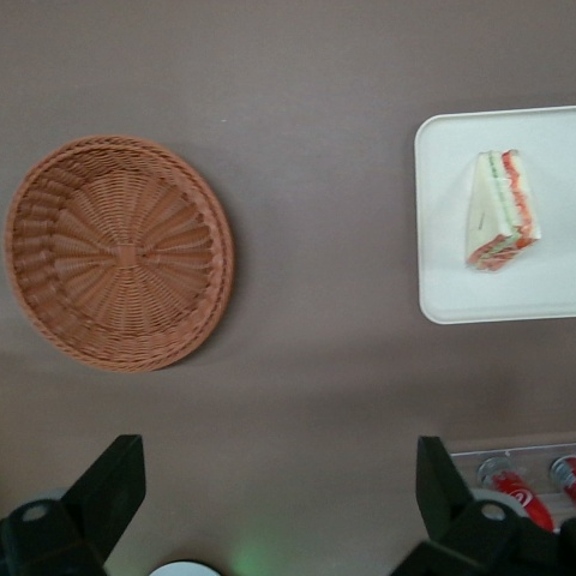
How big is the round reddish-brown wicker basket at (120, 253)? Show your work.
Physical size ≈ 29.0 cm
Opposite edges: (119, 137), (119, 371)
Apparent size = 371 − 137 = 234 px
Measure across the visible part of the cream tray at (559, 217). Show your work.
Physical size ≈ 26.7 cm
Opposite edges: (554, 108), (565, 317)
Apparent size = √((565 − 554)² + (317 − 108)²) = 209 px
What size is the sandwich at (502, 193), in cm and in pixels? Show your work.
Physical size ≈ 14.0 cm
Opposite edges: (502, 153), (502, 265)
Apparent size = 265 − 153 = 112 px
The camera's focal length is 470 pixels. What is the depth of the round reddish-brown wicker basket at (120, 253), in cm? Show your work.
Depth = focal length × physical size ÷ apparent size = 470 × 29.0 ÷ 234 = 58.2 cm
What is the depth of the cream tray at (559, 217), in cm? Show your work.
Depth = focal length × physical size ÷ apparent size = 470 × 26.7 ÷ 209 = 60.0 cm
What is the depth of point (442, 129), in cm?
58.1
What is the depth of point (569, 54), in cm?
56.3
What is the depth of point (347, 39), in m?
0.571
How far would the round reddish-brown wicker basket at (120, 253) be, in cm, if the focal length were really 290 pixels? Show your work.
Depth = focal length × physical size ÷ apparent size = 290 × 29.0 ÷ 234 = 35.9 cm
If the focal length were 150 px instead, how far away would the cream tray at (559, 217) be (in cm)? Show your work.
Depth = focal length × physical size ÷ apparent size = 150 × 26.7 ÷ 209 = 19.2 cm
